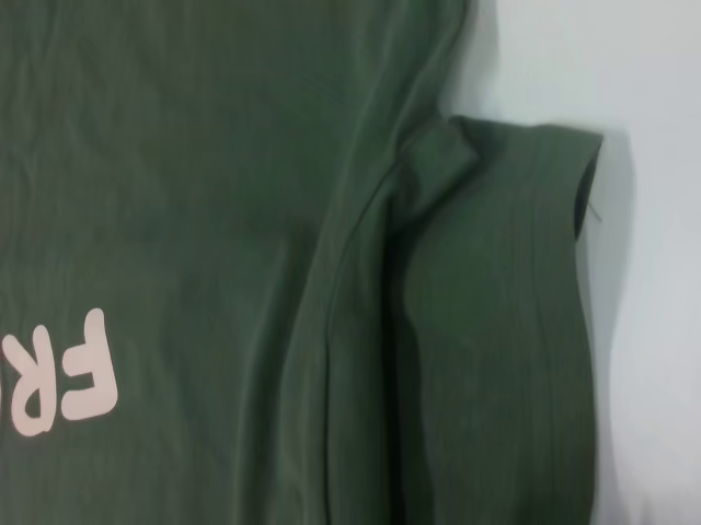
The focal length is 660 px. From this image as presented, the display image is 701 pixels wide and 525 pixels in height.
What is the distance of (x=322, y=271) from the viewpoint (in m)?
0.23

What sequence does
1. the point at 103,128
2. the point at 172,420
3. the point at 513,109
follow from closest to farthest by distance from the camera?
the point at 513,109 < the point at 172,420 < the point at 103,128

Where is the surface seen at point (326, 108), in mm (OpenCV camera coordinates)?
(-12, -62, 263)

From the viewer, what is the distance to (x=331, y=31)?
26.6 cm

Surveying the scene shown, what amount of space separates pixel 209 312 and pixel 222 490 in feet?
0.23

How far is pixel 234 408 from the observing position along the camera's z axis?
10.14 inches

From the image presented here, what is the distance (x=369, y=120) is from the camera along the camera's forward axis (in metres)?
0.23

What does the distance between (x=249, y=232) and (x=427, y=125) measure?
0.09 metres

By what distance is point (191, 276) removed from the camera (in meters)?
0.28

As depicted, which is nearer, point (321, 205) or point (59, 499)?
point (321, 205)

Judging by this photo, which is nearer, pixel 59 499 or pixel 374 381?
pixel 374 381

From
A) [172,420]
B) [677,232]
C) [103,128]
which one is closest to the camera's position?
[677,232]

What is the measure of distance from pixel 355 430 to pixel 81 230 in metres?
0.18

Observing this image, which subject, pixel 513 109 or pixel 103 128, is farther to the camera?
pixel 103 128

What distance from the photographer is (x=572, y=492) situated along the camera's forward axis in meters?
0.20

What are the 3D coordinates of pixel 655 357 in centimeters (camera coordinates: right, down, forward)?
(8.7, 2.7, 19.5)

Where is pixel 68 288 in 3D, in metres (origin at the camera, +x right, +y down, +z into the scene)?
(-0.136, 0.011, 0.315)

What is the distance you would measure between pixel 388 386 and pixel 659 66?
13.5 cm

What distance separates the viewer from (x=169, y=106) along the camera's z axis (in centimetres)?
30.5

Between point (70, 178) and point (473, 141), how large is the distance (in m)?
0.21

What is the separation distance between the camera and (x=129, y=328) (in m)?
0.29

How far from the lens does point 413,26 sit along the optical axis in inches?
9.47

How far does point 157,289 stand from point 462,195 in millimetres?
141
